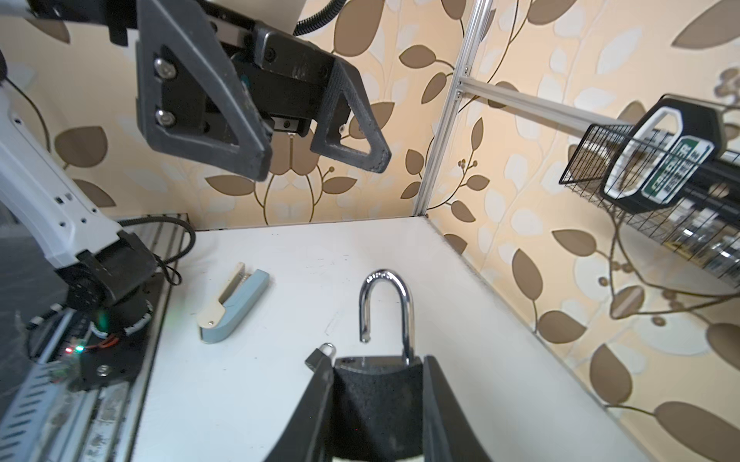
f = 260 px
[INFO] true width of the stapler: 0.058 meters
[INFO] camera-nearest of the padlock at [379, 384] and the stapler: The padlock
